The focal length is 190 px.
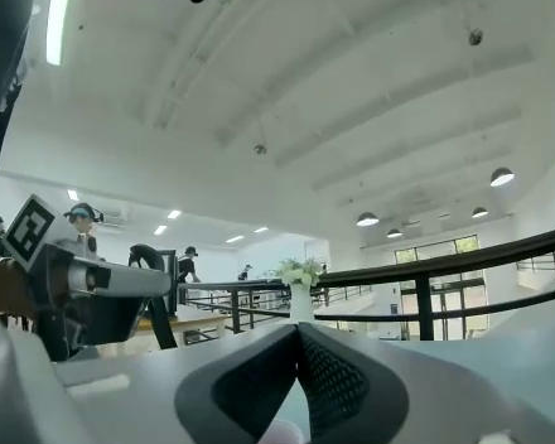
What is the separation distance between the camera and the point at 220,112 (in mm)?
2875

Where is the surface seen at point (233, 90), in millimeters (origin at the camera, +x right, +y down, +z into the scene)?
(-672, -1918, 2505)

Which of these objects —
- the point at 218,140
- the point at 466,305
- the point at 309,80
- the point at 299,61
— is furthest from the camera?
the point at 466,305

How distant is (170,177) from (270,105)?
1979mm

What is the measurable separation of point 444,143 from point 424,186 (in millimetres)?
1781

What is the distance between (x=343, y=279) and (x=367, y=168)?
4280mm

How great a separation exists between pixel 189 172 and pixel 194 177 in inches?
4.94

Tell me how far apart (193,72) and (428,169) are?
550.9cm

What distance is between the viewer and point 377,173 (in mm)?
4550

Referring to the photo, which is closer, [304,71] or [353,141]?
[304,71]

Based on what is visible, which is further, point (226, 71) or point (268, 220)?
point (268, 220)

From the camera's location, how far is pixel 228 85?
2.42 meters

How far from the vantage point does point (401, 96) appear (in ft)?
8.26

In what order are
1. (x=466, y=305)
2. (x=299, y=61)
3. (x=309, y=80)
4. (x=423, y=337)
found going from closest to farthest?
(x=423, y=337), (x=299, y=61), (x=309, y=80), (x=466, y=305)

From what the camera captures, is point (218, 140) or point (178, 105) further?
point (218, 140)

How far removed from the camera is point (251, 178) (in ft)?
13.51

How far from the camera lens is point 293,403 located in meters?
0.30

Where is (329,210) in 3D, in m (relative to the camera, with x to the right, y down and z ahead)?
(1.709, -0.406, 6.087)

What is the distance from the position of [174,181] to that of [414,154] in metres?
5.01

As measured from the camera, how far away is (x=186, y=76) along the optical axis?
2.02m

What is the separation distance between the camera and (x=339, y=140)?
3737 millimetres

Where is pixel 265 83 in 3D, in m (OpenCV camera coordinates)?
(-0.217, -1.995, 2.462)

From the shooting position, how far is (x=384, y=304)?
6328 mm
